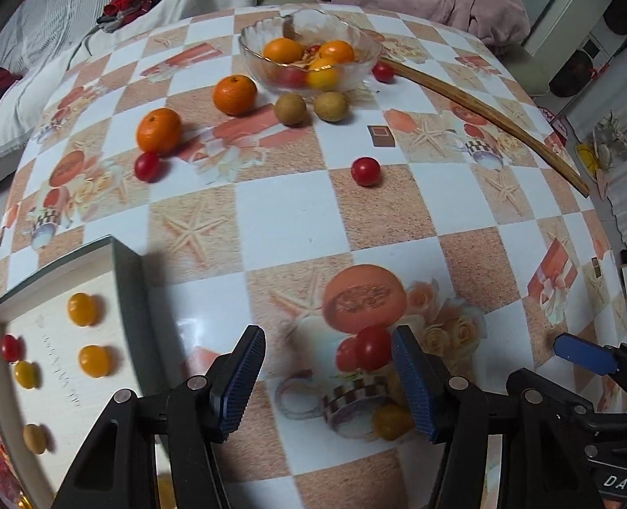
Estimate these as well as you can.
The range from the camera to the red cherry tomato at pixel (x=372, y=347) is 131mm.
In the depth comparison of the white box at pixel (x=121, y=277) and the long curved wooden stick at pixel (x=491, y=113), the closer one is the white box.
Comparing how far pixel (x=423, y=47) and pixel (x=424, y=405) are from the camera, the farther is pixel (x=423, y=47).
